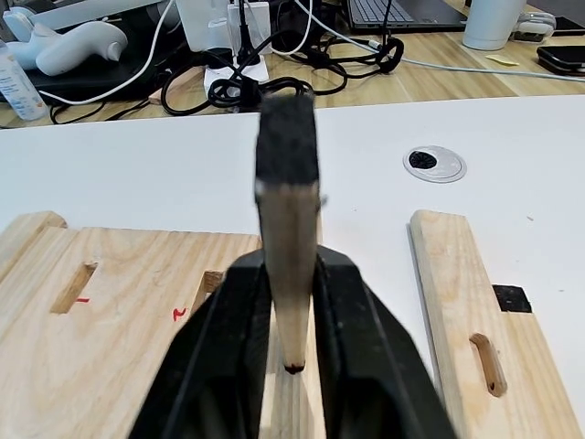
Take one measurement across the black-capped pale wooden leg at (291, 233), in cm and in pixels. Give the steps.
True span ≈ 1.3 cm
Opposite edges: (261, 235), (316, 233)
Span in the image = √((316 − 261)² + (235 − 233)²) = 55 px
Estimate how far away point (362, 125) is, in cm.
32.9
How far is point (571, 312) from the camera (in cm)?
17.6
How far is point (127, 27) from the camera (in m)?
0.458
